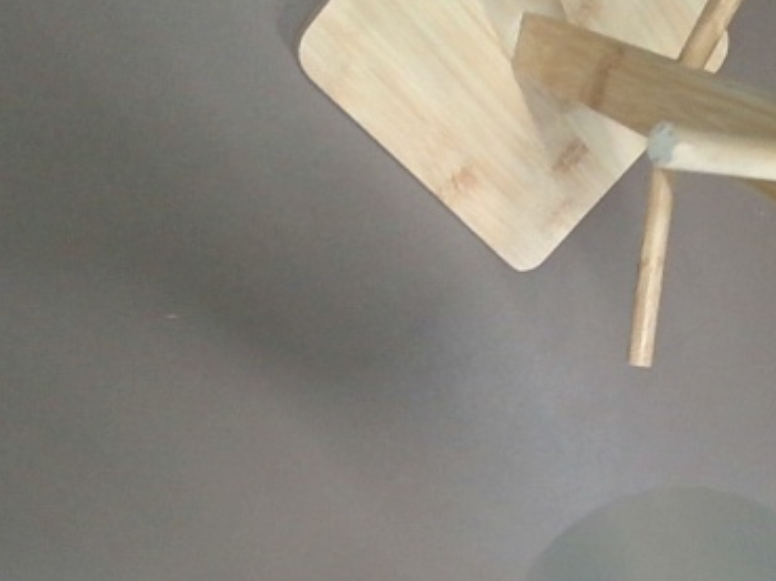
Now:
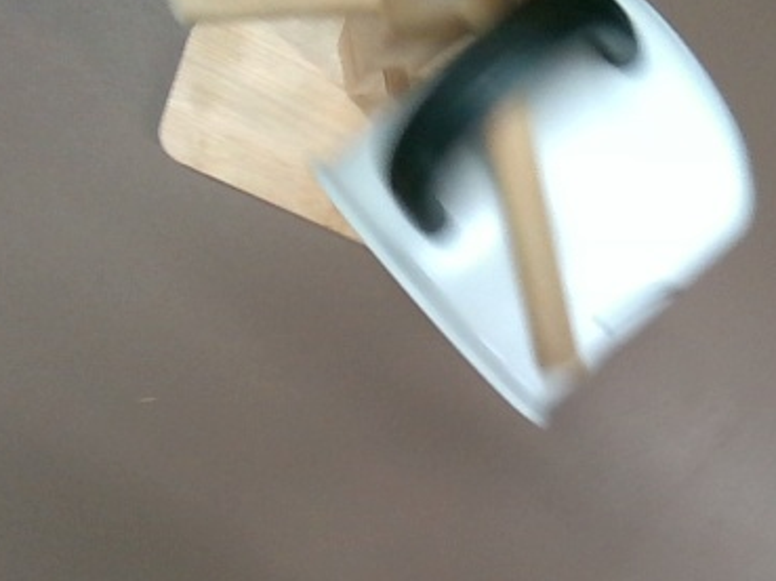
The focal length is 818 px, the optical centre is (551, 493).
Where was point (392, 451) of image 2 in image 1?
[409, 424]
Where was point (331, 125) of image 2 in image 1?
[483, 94]
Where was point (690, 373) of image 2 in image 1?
[690, 412]
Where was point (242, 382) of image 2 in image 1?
[287, 324]
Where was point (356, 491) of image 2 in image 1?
[360, 454]
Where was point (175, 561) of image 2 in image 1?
[148, 487]
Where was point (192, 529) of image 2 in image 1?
[178, 459]
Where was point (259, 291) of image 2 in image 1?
[339, 237]
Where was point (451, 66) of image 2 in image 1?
moved
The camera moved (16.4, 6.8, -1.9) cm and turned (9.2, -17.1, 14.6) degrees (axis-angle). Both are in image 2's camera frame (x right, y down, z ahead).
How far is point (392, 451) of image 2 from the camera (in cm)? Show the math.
In image 1: (409, 424)
Lens distortion: small
Without the rotation = (409, 424) rotated by (-9.2, 17.1, -14.6) degrees = (657, 562)
Parallax in x = 657 - 392 = 265 px
Pixels from centre = 657 - 551 = 106 px
Depth = (focal length * move right - pixels from centre * move ahead) / parallax = (818 * 16.4 - 106 * (-1.9)) / 265 = (13415.2 - (-201.4)) / 265 = 13616.6 / 265 = 51.4 cm
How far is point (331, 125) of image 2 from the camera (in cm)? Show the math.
In image 1: (483, 94)
Lens distortion: small
Without the rotation = (483, 94) rotated by (-9.2, 17.1, -14.6) degrees = (647, 242)
Parallax in x = 647 - 331 = 316 px
Pixels from centre = 647 - 551 = 96 px
Depth = (focal length * move right - pixels from centre * move ahead) / parallax = (818 * 16.4 - 96 * (-1.9)) / 316 = (13415.2 - (-182.4)) / 316 = 13597.6 / 316 = 43.0 cm
